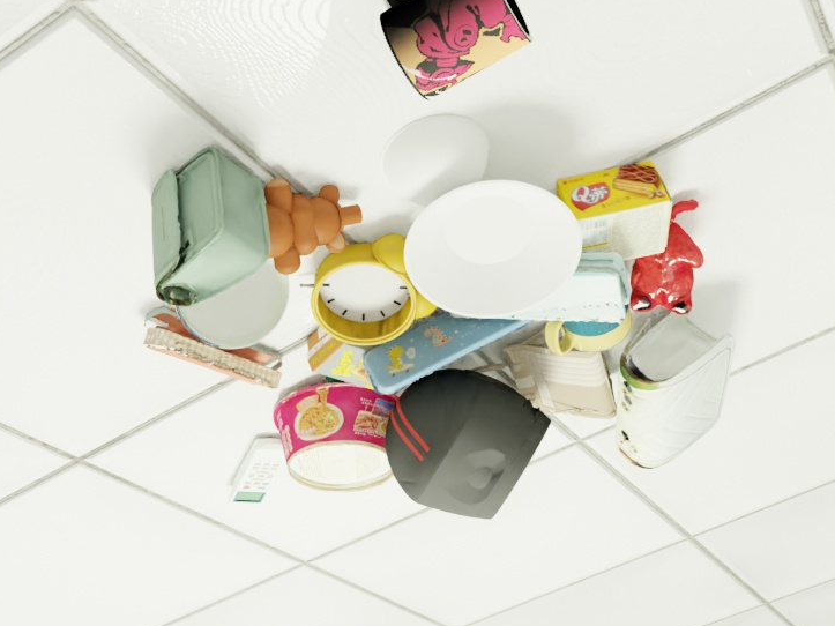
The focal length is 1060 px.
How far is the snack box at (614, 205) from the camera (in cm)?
110.9
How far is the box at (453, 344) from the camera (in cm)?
119.9
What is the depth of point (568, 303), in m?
1.093
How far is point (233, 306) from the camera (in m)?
1.048
